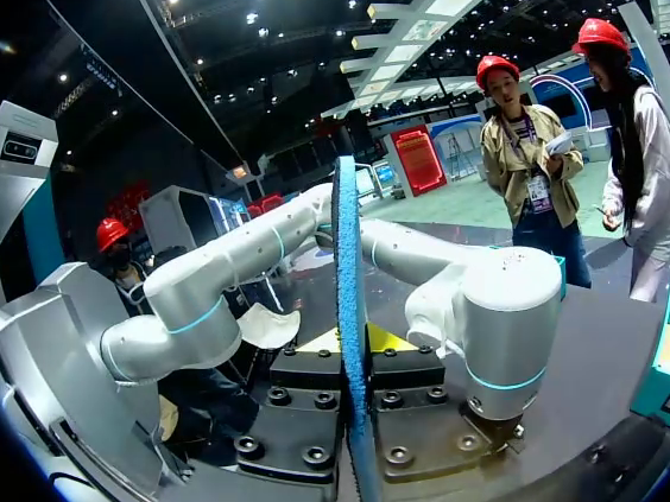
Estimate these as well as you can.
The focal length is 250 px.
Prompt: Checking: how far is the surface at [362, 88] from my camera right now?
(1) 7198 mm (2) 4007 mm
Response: 1

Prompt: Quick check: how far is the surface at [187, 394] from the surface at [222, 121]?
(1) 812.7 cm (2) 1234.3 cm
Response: 1

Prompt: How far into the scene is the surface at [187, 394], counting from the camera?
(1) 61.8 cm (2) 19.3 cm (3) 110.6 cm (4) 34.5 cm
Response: 3

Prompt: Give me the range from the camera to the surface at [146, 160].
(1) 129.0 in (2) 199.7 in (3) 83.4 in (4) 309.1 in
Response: 2

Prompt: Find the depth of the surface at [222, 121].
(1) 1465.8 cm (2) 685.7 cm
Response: 2

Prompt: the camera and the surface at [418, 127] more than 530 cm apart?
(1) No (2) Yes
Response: 2

